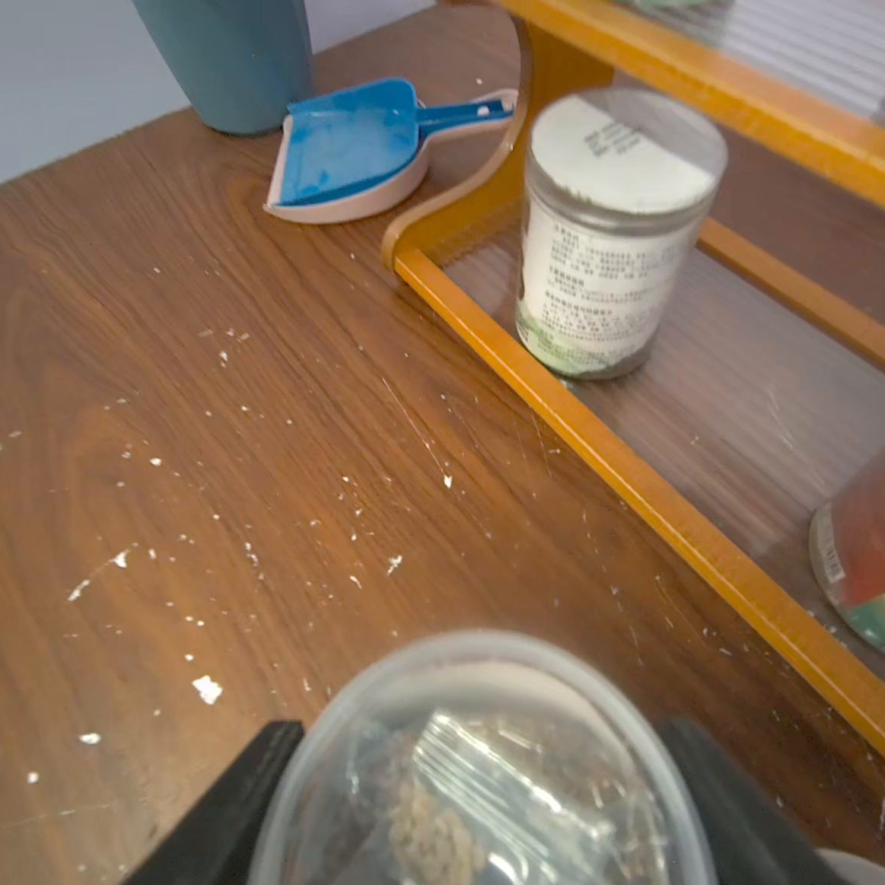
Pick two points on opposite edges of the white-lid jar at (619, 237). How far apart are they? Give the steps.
Actual size: about 7.7 cm
Edges: (527, 199), (681, 263)
Size in the image = sqrt((681 - 527)^2 + (263 - 199)^2) = 167 px
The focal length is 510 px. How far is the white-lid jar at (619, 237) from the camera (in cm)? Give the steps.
Depth = focal length * actual size / size in the image = 510 * 7.7 / 167 = 23.5 cm
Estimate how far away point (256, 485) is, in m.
0.284
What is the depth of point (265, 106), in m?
0.430
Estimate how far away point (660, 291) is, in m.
0.254
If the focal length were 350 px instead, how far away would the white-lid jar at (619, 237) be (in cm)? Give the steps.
Depth = focal length * actual size / size in the image = 350 * 7.7 / 167 = 16.1 cm
